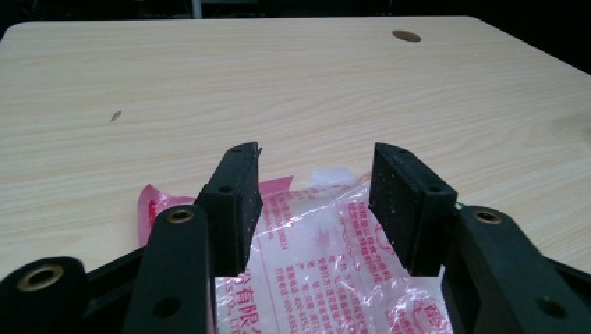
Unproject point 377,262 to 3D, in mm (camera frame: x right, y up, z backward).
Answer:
(42, -49, -154)

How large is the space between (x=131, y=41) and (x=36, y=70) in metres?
0.11

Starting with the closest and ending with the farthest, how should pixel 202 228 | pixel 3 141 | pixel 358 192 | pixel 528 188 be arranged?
1. pixel 202 228
2. pixel 358 192
3. pixel 3 141
4. pixel 528 188

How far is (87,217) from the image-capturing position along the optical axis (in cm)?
19.8

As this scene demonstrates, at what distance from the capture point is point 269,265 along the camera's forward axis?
14.3cm

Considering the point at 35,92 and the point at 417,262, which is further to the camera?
the point at 35,92

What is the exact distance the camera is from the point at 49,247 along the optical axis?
0.594ft

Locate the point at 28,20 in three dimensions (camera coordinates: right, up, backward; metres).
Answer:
(-1.115, 0.615, -1.258)

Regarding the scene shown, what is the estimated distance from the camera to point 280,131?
286 mm

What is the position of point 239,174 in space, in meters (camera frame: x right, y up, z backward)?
(-0.016, -0.002, -0.085)

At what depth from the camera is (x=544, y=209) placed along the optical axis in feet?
0.85

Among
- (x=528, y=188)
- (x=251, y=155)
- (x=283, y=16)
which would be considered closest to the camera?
(x=251, y=155)

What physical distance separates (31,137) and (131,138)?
74 mm

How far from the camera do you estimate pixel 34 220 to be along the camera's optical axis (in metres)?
0.19

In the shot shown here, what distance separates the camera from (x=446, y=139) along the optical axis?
313mm

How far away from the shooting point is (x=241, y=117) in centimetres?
29.3

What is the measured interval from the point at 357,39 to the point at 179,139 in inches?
13.23

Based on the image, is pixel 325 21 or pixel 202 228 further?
pixel 325 21

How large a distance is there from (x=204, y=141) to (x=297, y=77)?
154 mm

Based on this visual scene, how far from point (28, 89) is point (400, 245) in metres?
0.35

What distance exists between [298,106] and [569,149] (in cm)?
30.2

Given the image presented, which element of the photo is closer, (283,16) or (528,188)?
(528,188)

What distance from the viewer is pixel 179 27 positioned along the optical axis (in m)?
0.42
